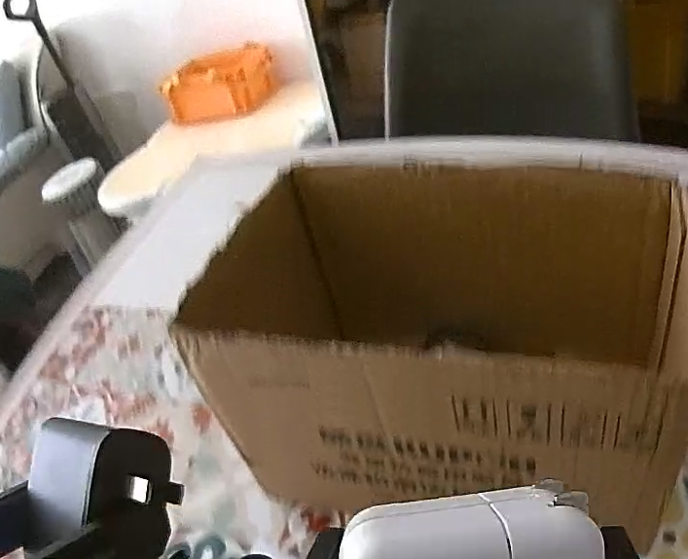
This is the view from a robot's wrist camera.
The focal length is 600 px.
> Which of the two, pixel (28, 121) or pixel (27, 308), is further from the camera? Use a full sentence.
Of pixel (28, 121) and pixel (27, 308), the one with the larger depth is pixel (28, 121).
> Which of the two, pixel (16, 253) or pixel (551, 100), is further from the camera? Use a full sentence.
Of pixel (16, 253) and pixel (551, 100), the one with the larger depth is pixel (16, 253).
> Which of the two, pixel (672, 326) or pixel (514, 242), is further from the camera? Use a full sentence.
Of pixel (672, 326) and pixel (514, 242), the one with the larger depth is pixel (514, 242).
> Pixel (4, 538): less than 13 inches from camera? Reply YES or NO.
YES
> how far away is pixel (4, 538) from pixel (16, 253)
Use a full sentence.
The actual distance between pixel (16, 253) and pixel (4, 538) is close to 81.4 inches.
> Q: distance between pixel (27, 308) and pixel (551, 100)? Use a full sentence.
The distance of pixel (27, 308) from pixel (551, 100) is about 30.8 inches.
